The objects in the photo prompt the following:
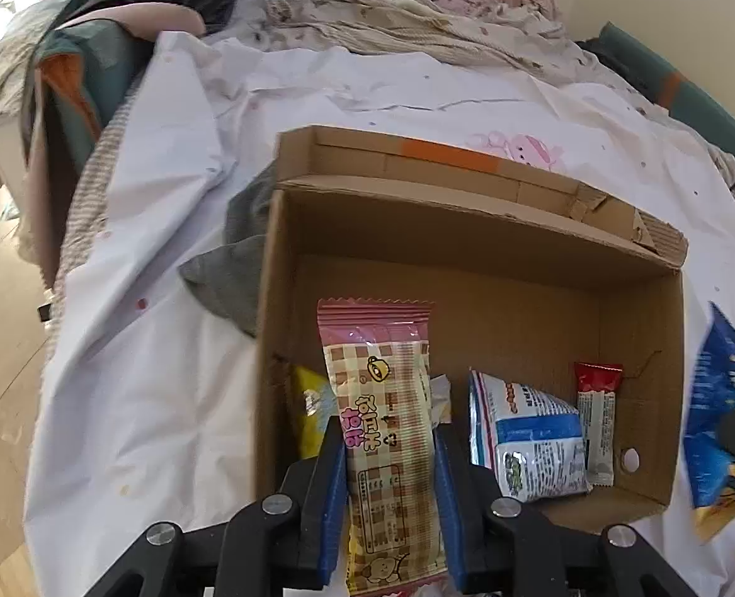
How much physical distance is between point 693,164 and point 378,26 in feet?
2.469

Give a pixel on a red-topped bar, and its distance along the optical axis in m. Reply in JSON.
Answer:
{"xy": [599, 416], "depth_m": 0.267}

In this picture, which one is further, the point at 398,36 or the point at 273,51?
the point at 398,36

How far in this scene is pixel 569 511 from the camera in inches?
8.35

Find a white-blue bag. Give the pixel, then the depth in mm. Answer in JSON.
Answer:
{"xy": [533, 441], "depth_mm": 228}

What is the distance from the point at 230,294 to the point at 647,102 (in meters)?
1.180

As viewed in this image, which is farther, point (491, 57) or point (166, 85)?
point (491, 57)

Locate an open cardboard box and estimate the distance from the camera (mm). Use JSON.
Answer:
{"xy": [489, 233], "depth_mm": 224}

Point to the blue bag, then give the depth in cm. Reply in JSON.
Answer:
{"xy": [706, 439], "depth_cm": 12.7}

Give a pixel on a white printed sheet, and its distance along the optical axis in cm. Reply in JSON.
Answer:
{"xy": [363, 95], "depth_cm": 56.8}

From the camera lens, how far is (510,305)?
299 mm

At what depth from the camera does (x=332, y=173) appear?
35.4 cm

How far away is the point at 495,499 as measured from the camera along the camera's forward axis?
0.077 metres

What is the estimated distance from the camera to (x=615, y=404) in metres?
0.264

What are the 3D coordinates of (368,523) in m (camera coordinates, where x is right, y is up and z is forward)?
(-0.001, -0.064, 0.098)

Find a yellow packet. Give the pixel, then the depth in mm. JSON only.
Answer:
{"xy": [309, 410], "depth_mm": 220}

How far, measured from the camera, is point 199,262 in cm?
29.7

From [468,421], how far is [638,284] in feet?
0.592

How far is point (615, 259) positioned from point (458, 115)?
43.1cm

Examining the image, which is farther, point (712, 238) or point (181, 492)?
point (712, 238)

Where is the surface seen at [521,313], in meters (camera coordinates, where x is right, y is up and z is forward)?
(0.125, -0.011, 0.299)

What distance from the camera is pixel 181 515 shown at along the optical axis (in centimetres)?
21.7

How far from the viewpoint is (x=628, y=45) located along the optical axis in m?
0.956
